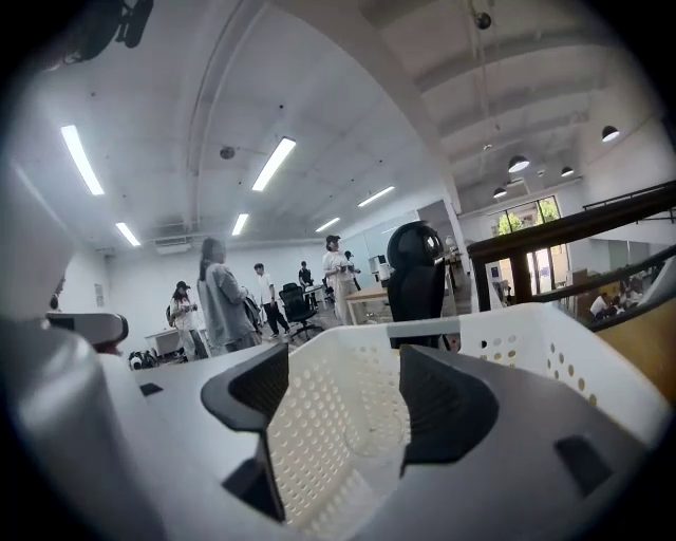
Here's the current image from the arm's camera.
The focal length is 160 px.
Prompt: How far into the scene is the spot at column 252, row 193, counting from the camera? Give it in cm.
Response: About 376.0 cm.

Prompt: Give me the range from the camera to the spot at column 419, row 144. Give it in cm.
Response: That's 328.8 cm.

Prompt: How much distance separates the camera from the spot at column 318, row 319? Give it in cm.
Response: 411.8 cm or so.

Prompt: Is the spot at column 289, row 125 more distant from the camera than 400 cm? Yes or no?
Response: No

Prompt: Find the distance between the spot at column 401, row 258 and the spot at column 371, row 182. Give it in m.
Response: Roughly 5.195 m.

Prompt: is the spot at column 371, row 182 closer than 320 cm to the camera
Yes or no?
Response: No

